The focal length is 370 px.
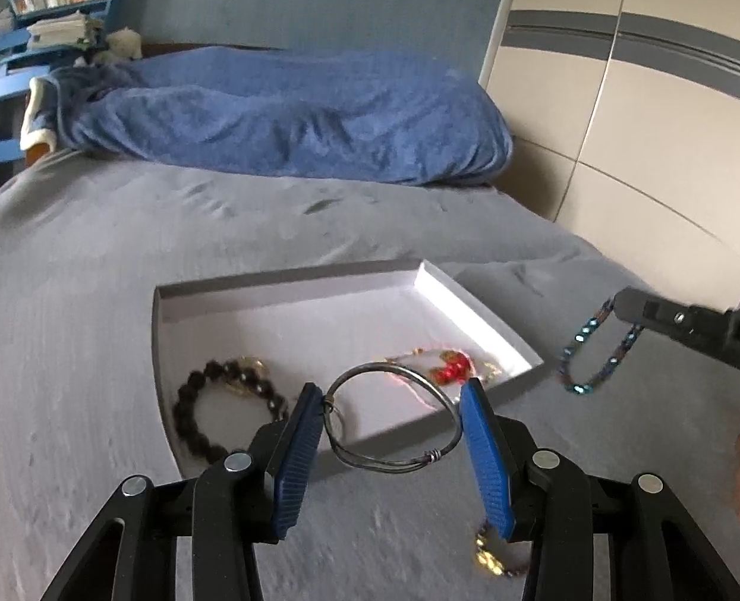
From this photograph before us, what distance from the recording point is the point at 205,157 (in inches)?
30.18

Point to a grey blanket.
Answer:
[55, 384]

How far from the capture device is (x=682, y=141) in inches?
33.20

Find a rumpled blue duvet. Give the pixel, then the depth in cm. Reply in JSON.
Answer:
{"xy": [285, 117], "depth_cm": 81.9}

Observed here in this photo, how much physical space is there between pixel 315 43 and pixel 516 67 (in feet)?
3.397

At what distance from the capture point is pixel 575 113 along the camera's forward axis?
1.270 meters

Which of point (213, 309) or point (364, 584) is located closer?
point (364, 584)

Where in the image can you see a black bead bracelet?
[214,407]

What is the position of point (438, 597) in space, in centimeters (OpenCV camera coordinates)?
(3.4, 16.0, 14.7)

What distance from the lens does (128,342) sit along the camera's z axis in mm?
263

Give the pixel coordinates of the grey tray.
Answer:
(164, 361)

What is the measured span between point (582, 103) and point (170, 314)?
5.464 ft

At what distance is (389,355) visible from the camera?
31.9 cm

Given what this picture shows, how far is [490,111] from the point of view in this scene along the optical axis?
37.95 inches

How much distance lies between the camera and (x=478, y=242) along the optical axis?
2.076 ft

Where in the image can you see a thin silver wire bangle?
(393, 418)

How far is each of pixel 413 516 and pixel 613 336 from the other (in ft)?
1.311

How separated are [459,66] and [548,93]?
1.764 feet

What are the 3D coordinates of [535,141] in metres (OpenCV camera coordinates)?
(0.780, -0.765, 1.505)

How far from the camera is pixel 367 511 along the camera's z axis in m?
0.192

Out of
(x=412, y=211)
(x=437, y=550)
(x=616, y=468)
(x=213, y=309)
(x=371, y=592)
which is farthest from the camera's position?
(x=412, y=211)
